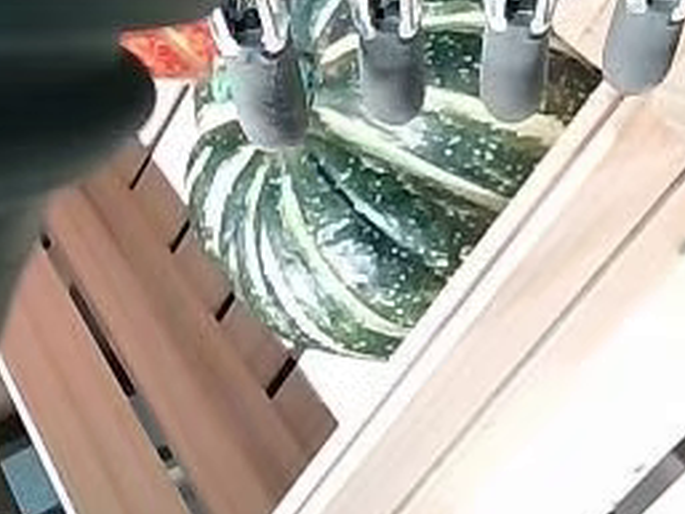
Next: the spot at pixel x=510, y=70 or the spot at pixel x=558, y=454, which is closer to the camera?
spot at pixel x=510, y=70

So which is further, the spot at pixel x=3, y=302 or the spot at pixel x=275, y=235?
spot at pixel x=275, y=235

Can you measure the spot at pixel x=558, y=454 to the spot at pixel x=275, y=235? In cm, please. A rough figure will do.
20

From where this photo was taken, how far away is the spot at pixel x=139, y=424? In cm, please. A rough figure will do.
57

From where this photo was taken, how far away is the spot at pixel x=638, y=83? In cm, please. A rough figure will do.
16

Please tell me the depth of the spot at pixel x=107, y=219 as seen from the camera. In cm, please. A rough figure will do.
69

